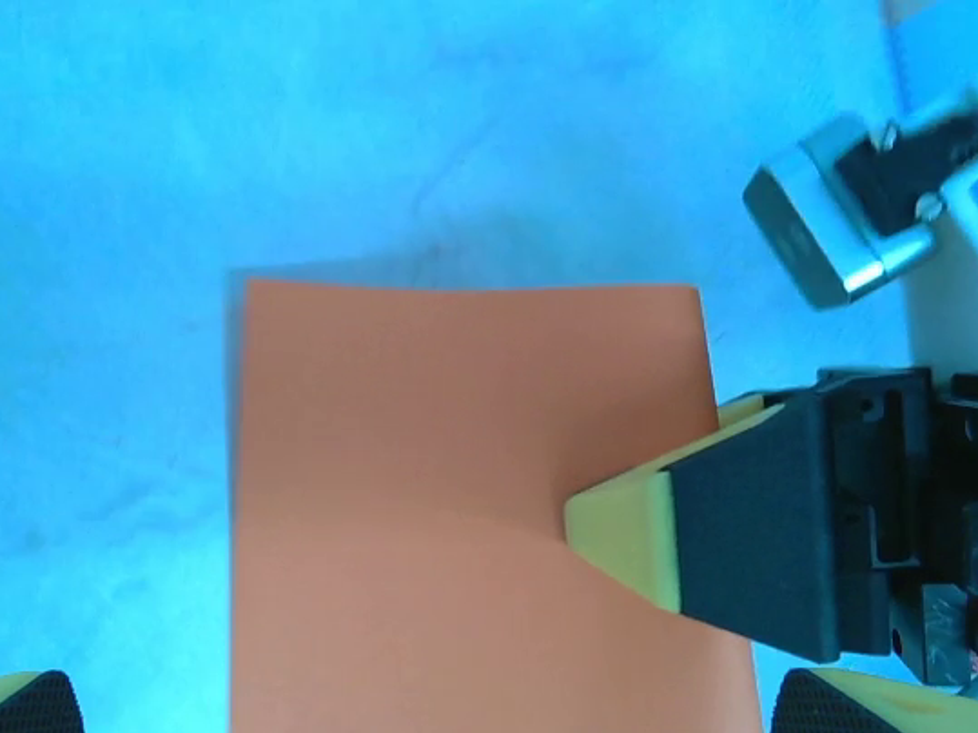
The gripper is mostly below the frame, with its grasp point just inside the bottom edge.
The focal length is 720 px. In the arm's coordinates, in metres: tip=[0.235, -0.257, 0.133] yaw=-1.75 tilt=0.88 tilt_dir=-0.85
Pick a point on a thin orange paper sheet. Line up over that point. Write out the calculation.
Thin orange paper sheet: pixel (458, 703)
Spot straight below the gripper: (152, 643)
Offset right in the picture ~ 0.070 m
Offset up in the picture ~ -0.017 m
Picture right, in the arm's axes = (cos(yaw), sin(yaw)) = (cos(-1.75), sin(-1.75)) = (-0.178, -0.984)
Picture up, in the arm's axes = (-sin(yaw), cos(yaw)) = (0.984, -0.178)
Move = offset right * picture right + offset up * picture up = 0.070 * (-0.178, -0.984) + (-0.017) * (0.984, -0.178) = (-0.029, -0.066) m
New position = tip + move = (0.235, -0.257) + (-0.029, -0.066) = (0.206, -0.323) m
Distance to move = sqrt((-0.029)**2 + (-0.066)**2) = 0.072 m
Lined up to begin with (within 0.02 m)? 0.072 >= 0.02, so no
